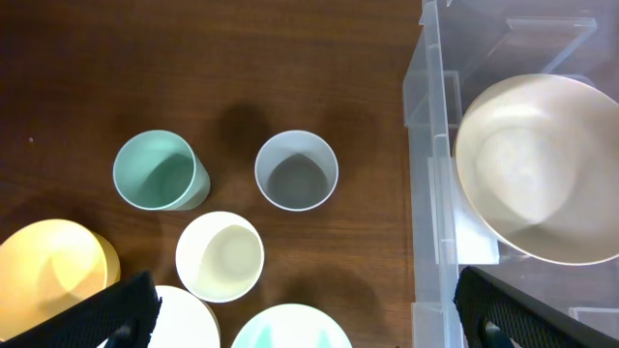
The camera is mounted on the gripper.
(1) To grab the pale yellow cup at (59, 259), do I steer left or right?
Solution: left
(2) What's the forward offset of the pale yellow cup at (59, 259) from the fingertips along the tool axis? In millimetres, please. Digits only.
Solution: 198
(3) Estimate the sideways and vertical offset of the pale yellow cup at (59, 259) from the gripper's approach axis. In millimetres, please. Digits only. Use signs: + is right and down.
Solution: [-280, 166]
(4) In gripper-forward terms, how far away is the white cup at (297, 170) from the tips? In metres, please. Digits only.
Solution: 0.269
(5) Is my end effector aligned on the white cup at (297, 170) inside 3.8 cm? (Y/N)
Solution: N
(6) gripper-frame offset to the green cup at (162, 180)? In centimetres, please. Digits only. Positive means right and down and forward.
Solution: [-17.1, 9.3, 25.1]
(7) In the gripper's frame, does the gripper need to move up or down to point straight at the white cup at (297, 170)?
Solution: down
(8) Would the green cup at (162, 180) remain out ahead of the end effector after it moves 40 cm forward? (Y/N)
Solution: N
